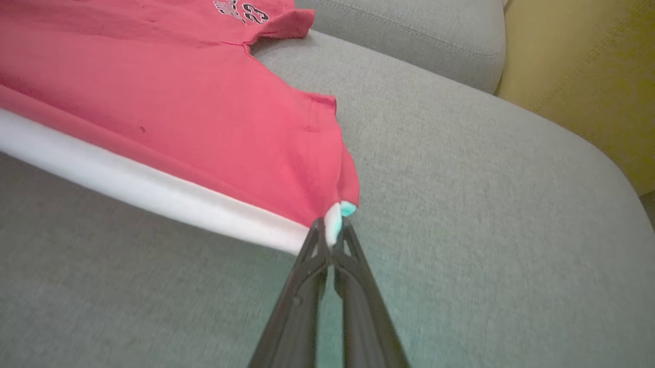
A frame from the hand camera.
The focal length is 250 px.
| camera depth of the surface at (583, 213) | 216 mm. |
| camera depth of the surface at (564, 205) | 214 mm. |
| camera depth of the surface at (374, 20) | 395 mm. |
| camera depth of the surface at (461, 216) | 184 mm. |
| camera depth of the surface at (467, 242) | 175 mm. |
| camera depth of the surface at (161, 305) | 128 mm. |
